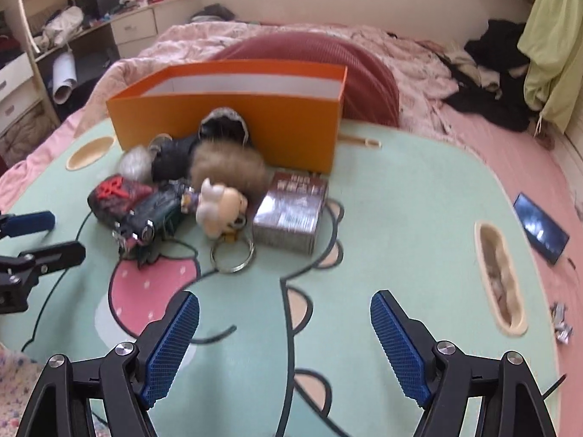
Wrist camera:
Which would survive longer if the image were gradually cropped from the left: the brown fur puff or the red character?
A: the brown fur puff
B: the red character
A
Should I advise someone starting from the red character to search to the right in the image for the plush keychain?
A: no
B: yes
B
